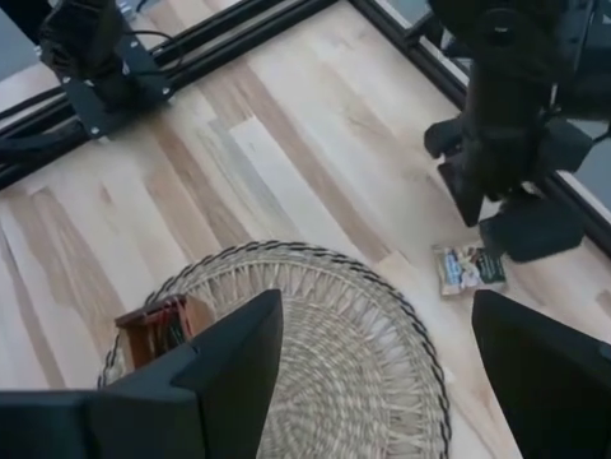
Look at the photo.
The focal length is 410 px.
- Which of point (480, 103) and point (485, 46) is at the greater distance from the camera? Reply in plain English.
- Of the pair point (480, 103) and point (485, 46), the one farther out is point (480, 103).
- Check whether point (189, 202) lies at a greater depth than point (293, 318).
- Yes.
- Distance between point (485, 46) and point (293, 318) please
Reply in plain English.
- Point (485, 46) and point (293, 318) are 33.0 cm apart.
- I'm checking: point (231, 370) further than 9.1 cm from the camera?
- No.
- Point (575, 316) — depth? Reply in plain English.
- Point (575, 316) appears at a camera distance of 42.6 cm.
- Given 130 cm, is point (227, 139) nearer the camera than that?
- Yes.
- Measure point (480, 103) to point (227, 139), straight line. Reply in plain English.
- Point (480, 103) and point (227, 139) sit about 36.3 cm from each other.
